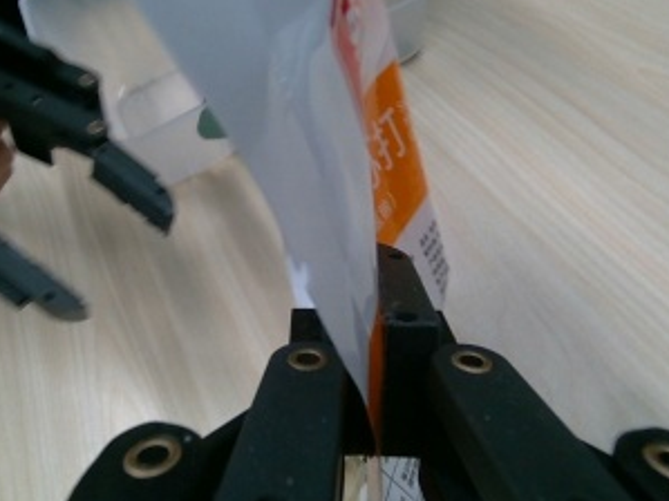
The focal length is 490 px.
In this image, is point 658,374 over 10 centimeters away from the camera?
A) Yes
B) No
A
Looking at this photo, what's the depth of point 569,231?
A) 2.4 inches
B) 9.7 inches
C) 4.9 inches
B
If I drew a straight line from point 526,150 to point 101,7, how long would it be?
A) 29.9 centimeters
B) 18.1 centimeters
A
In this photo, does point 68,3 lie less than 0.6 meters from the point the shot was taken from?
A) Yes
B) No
A
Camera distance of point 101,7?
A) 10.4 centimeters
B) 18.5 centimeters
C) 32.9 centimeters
C
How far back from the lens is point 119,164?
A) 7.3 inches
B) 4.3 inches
A
